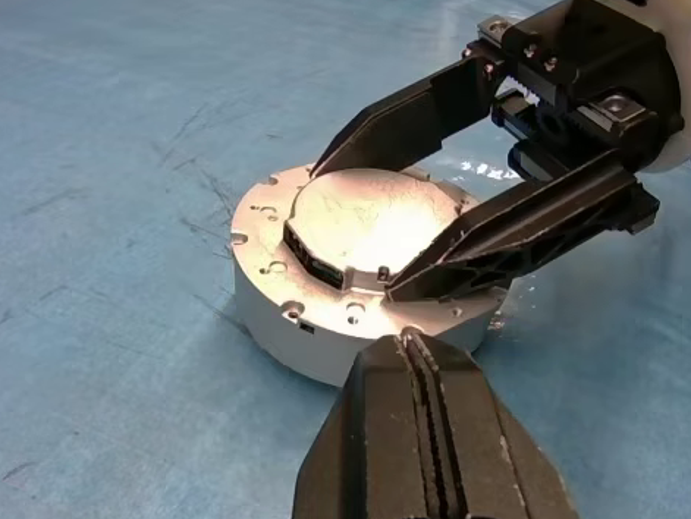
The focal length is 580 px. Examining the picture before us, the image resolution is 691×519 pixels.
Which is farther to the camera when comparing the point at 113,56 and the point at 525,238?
the point at 113,56

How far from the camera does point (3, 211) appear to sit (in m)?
0.256

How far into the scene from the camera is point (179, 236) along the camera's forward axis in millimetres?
250

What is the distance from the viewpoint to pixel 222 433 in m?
0.174

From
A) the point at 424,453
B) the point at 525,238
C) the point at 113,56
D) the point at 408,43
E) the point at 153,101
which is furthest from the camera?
the point at 408,43

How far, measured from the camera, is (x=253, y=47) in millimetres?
437

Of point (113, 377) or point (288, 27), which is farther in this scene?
point (288, 27)

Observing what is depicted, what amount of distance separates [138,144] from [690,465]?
0.935 feet

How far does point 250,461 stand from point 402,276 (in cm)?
7.0

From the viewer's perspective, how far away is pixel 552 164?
7.88 inches

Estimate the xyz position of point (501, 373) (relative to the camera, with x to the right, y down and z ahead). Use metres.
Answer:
(0.055, 0.040, 0.201)

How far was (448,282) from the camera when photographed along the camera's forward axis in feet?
0.553

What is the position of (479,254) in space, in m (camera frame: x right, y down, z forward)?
(0.037, -0.001, 0.161)

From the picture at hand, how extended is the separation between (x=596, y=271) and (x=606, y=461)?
0.101m

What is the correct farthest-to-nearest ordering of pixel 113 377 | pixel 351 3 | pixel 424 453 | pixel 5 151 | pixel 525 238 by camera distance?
pixel 351 3
pixel 5 151
pixel 113 377
pixel 525 238
pixel 424 453

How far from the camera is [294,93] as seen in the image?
0.376 m

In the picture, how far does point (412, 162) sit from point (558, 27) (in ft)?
0.213

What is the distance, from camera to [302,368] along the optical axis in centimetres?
18.4

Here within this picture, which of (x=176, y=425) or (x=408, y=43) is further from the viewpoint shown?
(x=408, y=43)

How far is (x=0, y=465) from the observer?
16.1cm

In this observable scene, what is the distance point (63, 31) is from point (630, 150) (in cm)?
41.5

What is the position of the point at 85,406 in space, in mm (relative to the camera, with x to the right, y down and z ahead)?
(-81, 46, 178)

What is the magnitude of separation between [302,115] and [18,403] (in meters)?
0.231
